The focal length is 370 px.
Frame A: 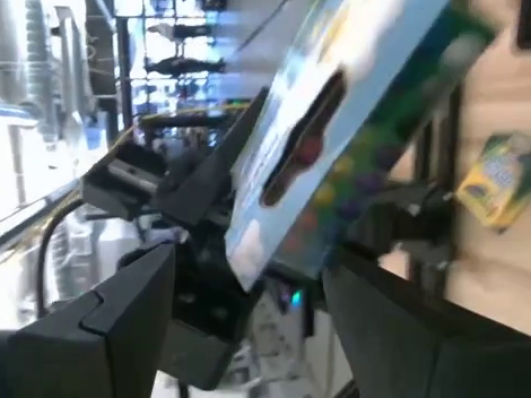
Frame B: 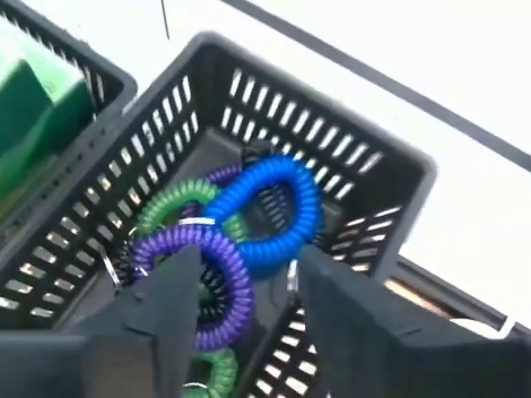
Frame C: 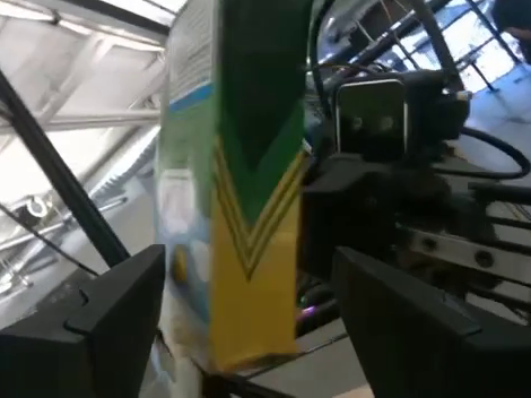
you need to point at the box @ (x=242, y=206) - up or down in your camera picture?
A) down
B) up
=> B
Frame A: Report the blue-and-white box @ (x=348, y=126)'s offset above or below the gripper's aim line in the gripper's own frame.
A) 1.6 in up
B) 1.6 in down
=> A
